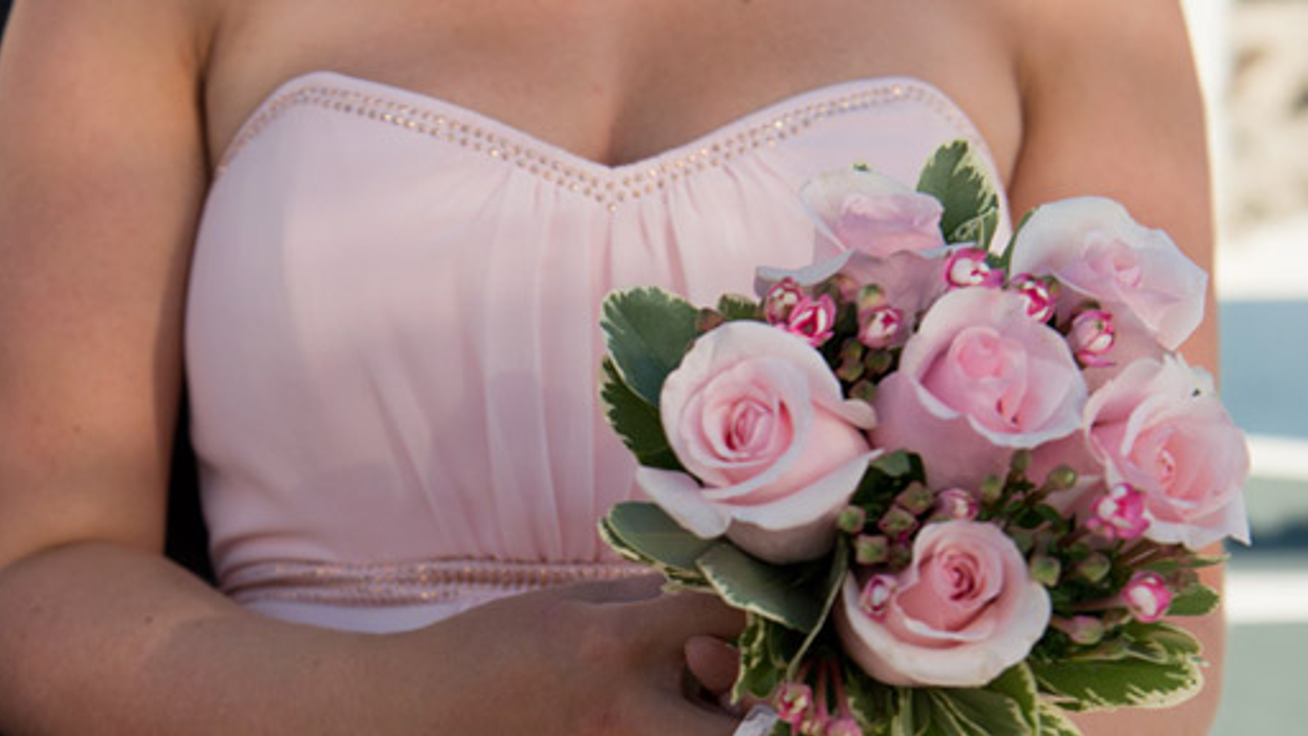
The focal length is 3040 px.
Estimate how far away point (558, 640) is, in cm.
105.6
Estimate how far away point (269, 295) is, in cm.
118.9
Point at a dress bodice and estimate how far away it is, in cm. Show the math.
Pixel: (463, 313)
Endpoints: (195, 443), (931, 90)
Size in pixels = √((931 - 195)² + (443 - 90)²) = 816 px
Actual size ≈ 31.6 cm
Distance = focal length · actual size / size in pixels = 3040 · 31.6 / 816 = 117.7 cm
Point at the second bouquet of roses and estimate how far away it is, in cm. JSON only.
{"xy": [931, 497], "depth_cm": 90.6}
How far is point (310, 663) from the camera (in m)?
1.133
